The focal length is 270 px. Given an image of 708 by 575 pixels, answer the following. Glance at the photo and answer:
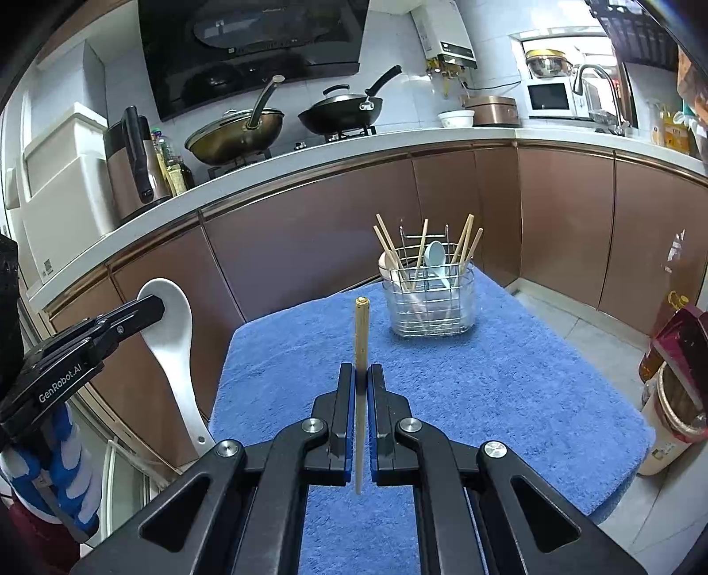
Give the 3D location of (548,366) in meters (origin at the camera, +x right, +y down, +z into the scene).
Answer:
(0.272, 0.095, 0.320)

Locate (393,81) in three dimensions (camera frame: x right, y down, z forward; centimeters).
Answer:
(16.9, -114.4, 107.1)

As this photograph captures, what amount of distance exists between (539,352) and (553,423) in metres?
0.131

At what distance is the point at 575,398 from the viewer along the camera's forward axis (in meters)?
0.259

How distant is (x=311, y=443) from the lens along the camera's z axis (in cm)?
7.0

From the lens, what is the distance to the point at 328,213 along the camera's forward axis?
629 mm

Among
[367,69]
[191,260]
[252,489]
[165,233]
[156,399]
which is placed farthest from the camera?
[367,69]

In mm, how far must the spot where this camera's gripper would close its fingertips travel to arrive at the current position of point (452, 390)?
258

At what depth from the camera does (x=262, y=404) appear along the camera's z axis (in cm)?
38.9

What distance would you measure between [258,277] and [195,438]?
501 mm

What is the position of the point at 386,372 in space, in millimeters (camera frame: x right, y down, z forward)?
(40, 107, 401)

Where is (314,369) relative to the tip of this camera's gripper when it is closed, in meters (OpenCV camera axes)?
(-0.077, 0.076, 0.310)

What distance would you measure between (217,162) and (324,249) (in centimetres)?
46.2

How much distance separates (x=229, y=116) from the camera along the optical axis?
55.2 centimetres

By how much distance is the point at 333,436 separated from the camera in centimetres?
7.3

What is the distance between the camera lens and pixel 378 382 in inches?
4.10

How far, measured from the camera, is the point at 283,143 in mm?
986

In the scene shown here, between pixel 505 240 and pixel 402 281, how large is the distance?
0.866 m

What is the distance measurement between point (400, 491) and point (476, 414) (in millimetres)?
133

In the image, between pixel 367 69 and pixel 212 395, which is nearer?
pixel 212 395

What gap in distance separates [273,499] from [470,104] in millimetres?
1700

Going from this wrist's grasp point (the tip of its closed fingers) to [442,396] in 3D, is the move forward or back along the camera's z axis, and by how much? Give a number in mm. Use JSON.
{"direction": "forward", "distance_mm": 207}

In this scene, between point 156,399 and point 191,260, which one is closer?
point 191,260

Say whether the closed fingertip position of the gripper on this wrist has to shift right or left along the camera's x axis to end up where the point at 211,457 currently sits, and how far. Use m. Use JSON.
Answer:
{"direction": "left", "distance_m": 0.042}

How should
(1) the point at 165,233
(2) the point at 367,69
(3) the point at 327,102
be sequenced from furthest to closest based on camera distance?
(2) the point at 367,69 → (3) the point at 327,102 → (1) the point at 165,233

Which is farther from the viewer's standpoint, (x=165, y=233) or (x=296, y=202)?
(x=296, y=202)

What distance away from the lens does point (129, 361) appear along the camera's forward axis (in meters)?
0.497
